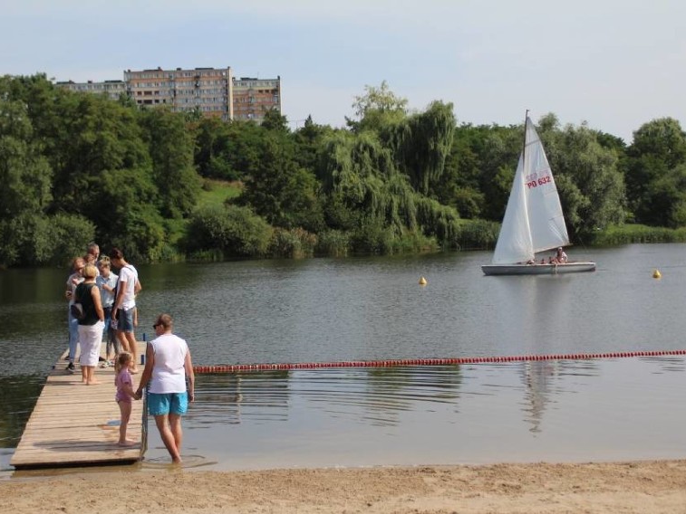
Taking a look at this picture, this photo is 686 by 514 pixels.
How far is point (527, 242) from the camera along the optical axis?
156ft

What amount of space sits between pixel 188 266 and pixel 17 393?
43219 millimetres

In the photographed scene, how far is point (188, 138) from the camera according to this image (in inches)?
3049

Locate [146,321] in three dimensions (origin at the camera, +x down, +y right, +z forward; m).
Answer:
(1.97, -5.96, 29.62)

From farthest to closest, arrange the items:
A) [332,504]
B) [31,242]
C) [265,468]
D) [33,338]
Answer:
1. [31,242]
2. [33,338]
3. [265,468]
4. [332,504]

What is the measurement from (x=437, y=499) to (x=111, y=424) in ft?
16.7

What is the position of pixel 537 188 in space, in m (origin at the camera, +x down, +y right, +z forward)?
(-3.29, 9.37, 47.04)

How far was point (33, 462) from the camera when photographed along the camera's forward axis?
1143 cm

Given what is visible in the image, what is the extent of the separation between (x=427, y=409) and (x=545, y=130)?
6309 centimetres

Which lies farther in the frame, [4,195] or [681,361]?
[4,195]

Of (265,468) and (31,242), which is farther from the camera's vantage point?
(31,242)

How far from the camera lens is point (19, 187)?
62.9 m

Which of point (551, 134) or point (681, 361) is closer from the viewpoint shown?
point (681, 361)

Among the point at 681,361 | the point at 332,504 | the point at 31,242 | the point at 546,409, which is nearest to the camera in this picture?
the point at 332,504

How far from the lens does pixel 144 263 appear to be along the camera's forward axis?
218 feet

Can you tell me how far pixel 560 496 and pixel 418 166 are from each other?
5986cm

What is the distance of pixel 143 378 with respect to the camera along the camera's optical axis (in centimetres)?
1160

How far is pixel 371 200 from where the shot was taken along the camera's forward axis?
66509mm

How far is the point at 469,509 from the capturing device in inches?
366

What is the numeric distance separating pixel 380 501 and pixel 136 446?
3684 millimetres

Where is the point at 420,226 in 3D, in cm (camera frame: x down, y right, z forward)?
(-212, 544, 6827)

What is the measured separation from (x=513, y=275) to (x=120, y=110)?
35.6 m

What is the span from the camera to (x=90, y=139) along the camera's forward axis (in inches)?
2642
